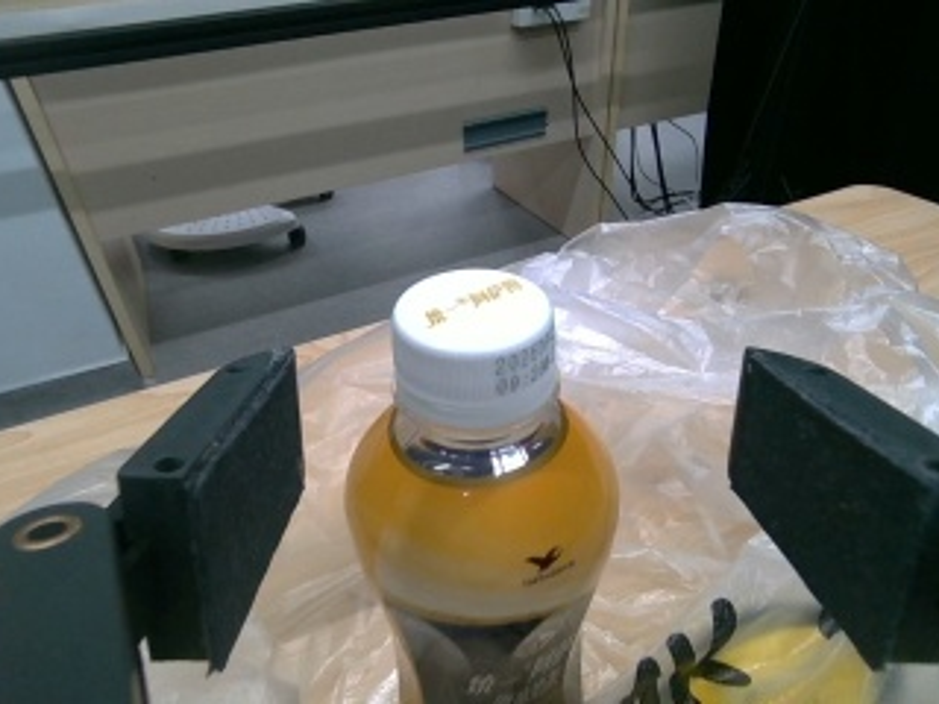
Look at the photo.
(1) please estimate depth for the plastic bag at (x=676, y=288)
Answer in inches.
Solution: 9.5 inches
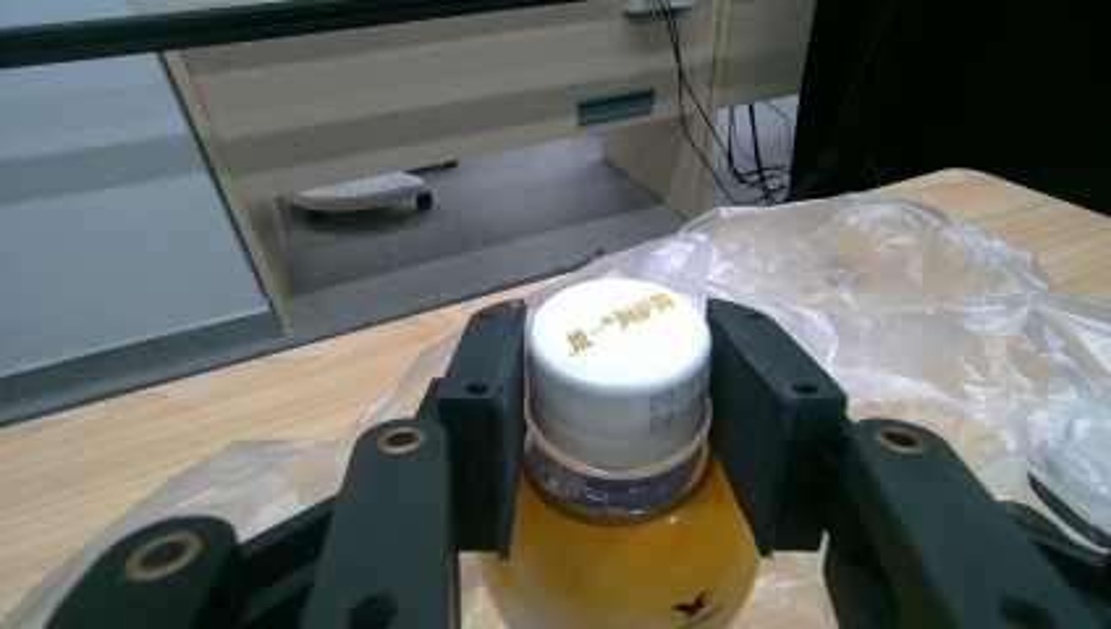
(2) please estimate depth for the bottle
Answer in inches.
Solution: 3.2 inches
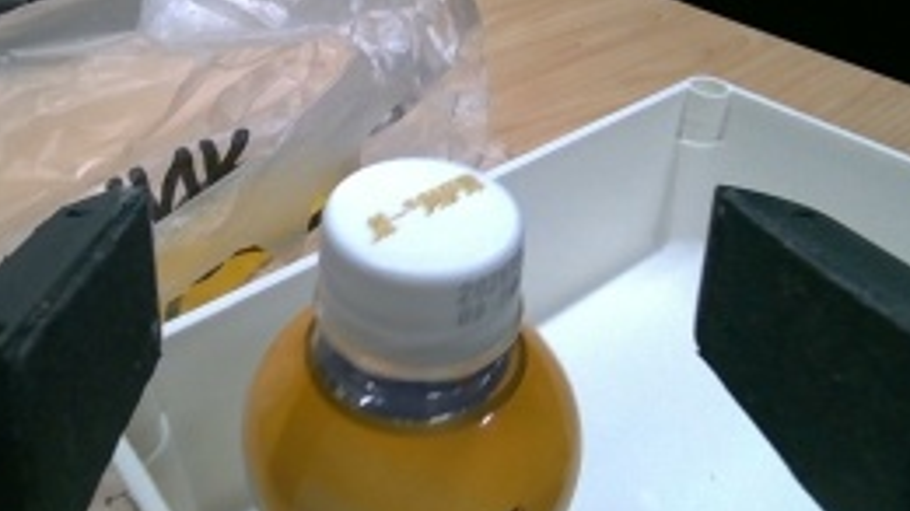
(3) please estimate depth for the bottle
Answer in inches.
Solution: 4.5 inches
